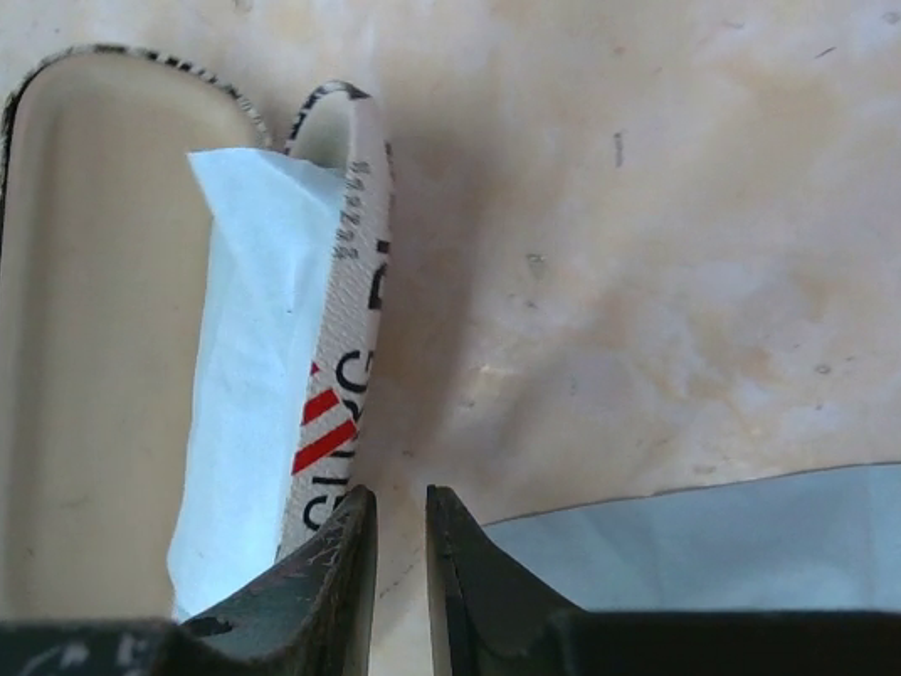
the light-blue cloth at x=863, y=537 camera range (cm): 14.6
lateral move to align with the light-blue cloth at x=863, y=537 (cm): 10.3 right
